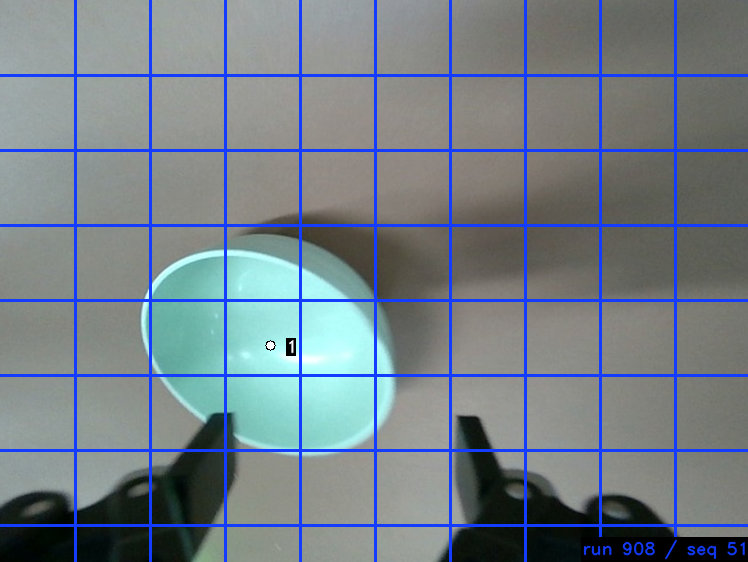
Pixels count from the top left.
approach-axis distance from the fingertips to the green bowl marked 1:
13.0 cm.
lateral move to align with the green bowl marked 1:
Left 5.4 cm.
